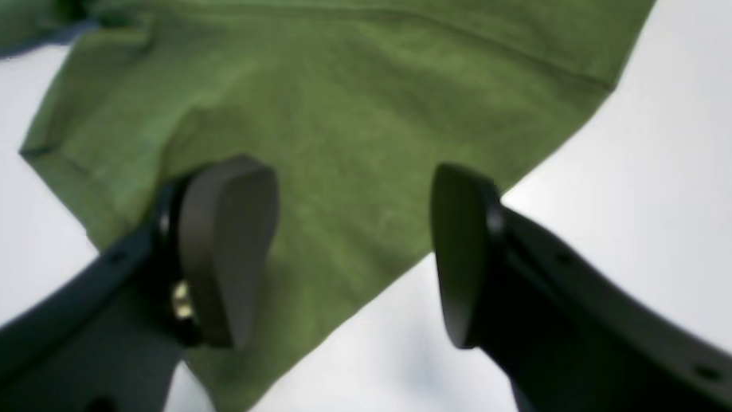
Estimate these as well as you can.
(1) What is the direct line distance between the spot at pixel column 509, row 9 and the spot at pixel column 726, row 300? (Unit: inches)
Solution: 5.8
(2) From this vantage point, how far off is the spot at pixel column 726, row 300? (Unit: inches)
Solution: 6.9
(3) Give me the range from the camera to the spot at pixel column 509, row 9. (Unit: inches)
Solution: 7.7
